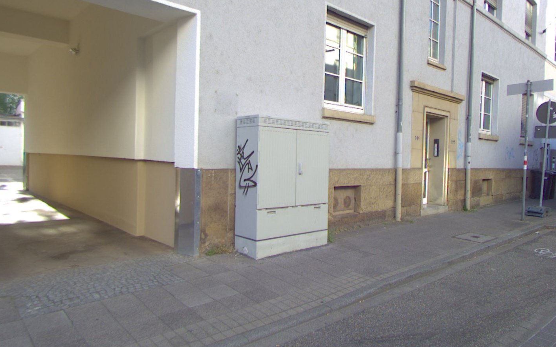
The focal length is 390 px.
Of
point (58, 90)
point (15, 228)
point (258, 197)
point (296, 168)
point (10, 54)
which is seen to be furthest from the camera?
point (10, 54)

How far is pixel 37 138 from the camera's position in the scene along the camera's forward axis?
11.6 meters

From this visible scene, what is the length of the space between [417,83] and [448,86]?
72.6 inches

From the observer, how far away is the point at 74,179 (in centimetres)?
910

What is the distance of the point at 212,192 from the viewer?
5.29 m

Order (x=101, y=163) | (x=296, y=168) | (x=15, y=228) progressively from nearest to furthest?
(x=296, y=168) → (x=15, y=228) → (x=101, y=163)

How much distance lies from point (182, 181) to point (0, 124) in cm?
3171

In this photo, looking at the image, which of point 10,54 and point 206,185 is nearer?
point 206,185

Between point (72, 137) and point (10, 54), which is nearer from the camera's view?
point (72, 137)

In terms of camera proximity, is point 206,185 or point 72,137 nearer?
point 206,185

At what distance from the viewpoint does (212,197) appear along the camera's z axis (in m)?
5.29

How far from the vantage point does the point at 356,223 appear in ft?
24.1

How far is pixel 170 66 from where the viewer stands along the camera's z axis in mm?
5599

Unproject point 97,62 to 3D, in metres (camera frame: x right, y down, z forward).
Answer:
(-3.47, -2.06, 7.60)

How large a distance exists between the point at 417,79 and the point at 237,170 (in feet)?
16.7

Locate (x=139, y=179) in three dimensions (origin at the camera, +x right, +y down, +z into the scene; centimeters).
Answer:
(-223, 8, 641)

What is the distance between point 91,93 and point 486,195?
1104cm

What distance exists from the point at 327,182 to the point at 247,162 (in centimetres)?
189

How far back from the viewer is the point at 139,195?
642 cm

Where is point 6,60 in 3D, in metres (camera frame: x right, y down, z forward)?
(-8.35, -3.35, 12.26)

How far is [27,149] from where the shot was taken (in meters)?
12.8

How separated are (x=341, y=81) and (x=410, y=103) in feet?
7.09

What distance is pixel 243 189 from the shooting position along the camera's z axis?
5403 millimetres
